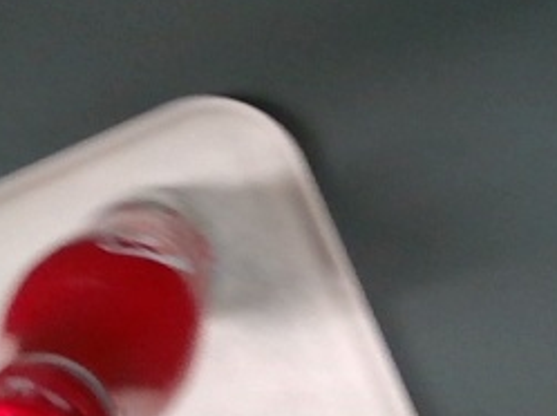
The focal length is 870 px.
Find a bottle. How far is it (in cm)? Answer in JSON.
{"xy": [104, 316], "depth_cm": 19.3}
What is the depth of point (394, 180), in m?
0.320
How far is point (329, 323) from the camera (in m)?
0.324
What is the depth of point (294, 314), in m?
0.325
